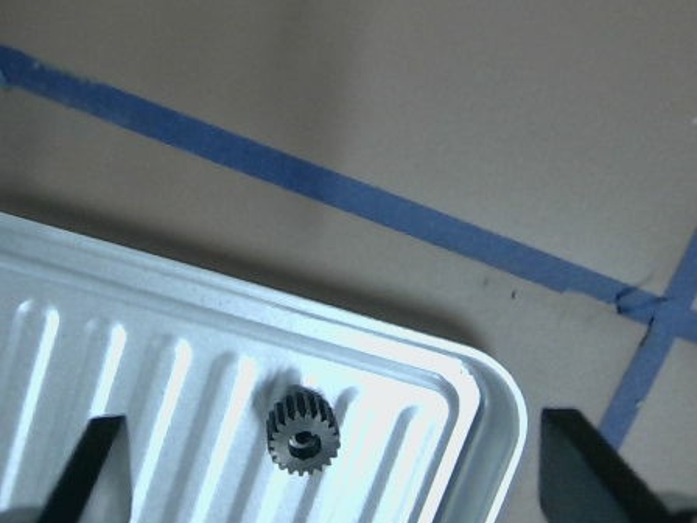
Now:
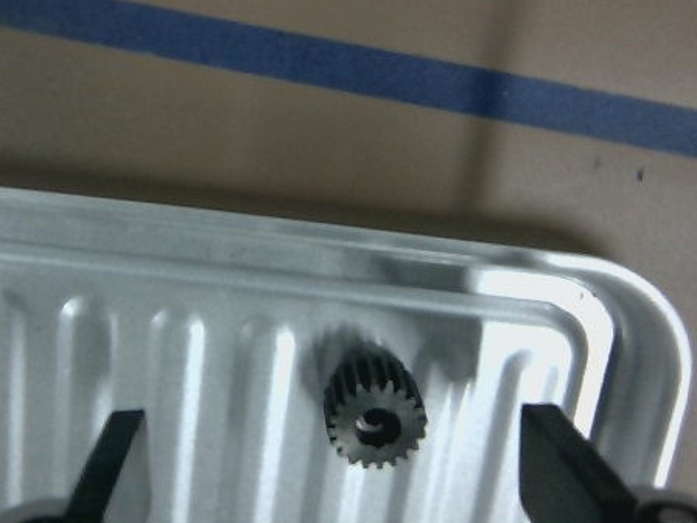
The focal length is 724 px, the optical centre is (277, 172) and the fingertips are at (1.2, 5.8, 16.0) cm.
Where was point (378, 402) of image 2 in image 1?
[309, 427]
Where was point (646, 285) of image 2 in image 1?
[505, 373]
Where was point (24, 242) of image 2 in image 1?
[68, 269]
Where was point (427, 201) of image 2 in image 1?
[365, 287]
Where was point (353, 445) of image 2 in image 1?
[285, 456]
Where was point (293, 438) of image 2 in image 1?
[238, 445]
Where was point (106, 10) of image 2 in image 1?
[166, 117]
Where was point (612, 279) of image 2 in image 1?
[483, 364]
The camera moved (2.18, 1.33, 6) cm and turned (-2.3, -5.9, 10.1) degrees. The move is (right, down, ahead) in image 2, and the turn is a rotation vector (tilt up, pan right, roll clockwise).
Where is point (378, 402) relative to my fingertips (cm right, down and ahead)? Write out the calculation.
In image 1: (309, 427)
Lens distortion: small
Corrected for the turn = (309, 427) rotated by (2.3, 5.9, -10.1) degrees = (425, 382)
Disparity in x = 425 - 378 = 47 px
Pixels from centre = 425 - 277 = 148 px
Depth = (focal length * move right - pixels from centre * move ahead) / disparity = (724 * 2.18 - 148 * 6) / 47 = (1578.32 - 888) / 47 = 690.32 / 47 = 14.7 cm
Right of the camera = (x - centre x) * depth / focal length = (378 - 277) * 14.7 / 724 = 2.1 cm
Down from the camera = (y - centre y) * depth / focal length = (402 - 172) * 14.7 / 724 = 4.7 cm
From the fingertips = (right, down, depth) - fingertips = (2.1, 4.7, 14.7) - (1.2, 5.8, 16.0) = (0.9, -1.1, -1.3) cm
Would the fingertips close on that exact spot? maybe
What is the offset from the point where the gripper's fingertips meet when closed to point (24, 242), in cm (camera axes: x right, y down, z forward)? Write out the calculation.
In image 1: (68, 269)
Lens distortion: small
Corrected for the turn = (68, 269) rotated by (2.3, 5.9, -10.1) degrees = (164, 265)
Disparity in x = 164 - 24 = 140 px
Pixels from centre = 164 - 277 = -113 px
Depth = (focal length * move right - pixels from centre * move ahead) / disparity = (724 * 2.18 - (-113) * 6) / 140 = (1578.32 - (-678)) / 140 = 2256.32 / 140 = 16.1 cm
Right of the camera = (x - centre x) * depth / focal length = (24 - 277) * 16.1 / 724 = -5.6 cm
Down from the camera = (y - centre y) * depth / focal length = (242 - 172) * 16.1 / 724 = 1.6 cm
From the fingertips = (right, down, depth) - fingertips = (-5.6, 1.6, 16.1) - (1.2, 5.8, 16.0) = (-6.8, -4.2, 0.1) cm
Would the fingertips close on that exact spot? no
